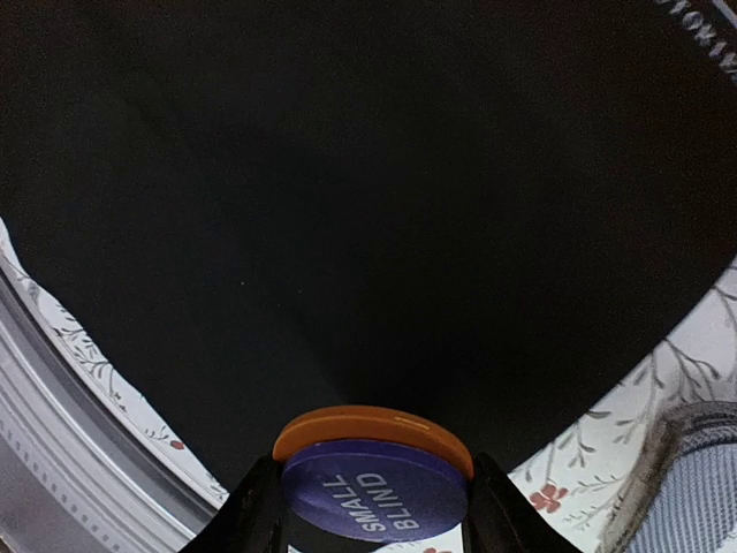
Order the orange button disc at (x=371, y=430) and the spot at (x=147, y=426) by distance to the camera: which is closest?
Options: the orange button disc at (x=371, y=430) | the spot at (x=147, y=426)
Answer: the orange button disc at (x=371, y=430)
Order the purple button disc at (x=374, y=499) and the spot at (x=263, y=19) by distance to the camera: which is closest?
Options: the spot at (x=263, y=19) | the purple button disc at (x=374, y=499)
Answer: the purple button disc at (x=374, y=499)
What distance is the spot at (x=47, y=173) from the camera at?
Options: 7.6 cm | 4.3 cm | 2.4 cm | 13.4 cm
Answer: 13.4 cm
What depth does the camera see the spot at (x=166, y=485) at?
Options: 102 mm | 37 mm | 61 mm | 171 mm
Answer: 171 mm
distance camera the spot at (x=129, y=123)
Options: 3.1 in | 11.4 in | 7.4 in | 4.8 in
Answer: 4.8 in
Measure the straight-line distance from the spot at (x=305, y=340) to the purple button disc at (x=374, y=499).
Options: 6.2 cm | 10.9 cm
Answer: 6.2 cm
